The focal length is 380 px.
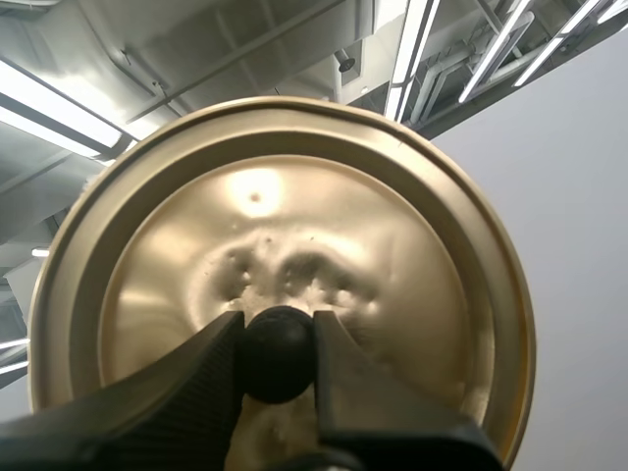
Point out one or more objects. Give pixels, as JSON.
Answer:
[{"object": "lid", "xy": [284, 225]}]

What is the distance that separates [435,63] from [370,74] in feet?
2.175

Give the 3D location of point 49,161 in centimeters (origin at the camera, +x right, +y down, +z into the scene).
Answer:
(-166.8, -45.0, 232.0)

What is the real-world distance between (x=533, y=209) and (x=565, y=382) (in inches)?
9.21

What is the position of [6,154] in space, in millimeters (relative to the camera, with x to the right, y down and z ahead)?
(-1796, -457, 2156)

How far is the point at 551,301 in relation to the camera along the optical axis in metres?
0.508

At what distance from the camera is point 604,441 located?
17.68 inches

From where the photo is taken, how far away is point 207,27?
6.188 ft

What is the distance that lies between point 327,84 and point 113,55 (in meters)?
1.588

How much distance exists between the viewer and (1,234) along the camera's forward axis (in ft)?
9.121

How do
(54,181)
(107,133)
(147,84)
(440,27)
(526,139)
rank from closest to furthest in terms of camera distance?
(526,139) < (107,133) < (147,84) < (54,181) < (440,27)

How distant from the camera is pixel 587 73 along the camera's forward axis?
1.890ft

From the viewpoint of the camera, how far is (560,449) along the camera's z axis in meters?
0.463

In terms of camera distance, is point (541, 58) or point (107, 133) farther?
point (541, 58)

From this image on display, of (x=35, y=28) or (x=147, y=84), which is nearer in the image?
(x=35, y=28)

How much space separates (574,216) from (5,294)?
4236 millimetres

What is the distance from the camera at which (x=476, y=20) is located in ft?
9.849

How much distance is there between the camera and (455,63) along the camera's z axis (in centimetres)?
350.6
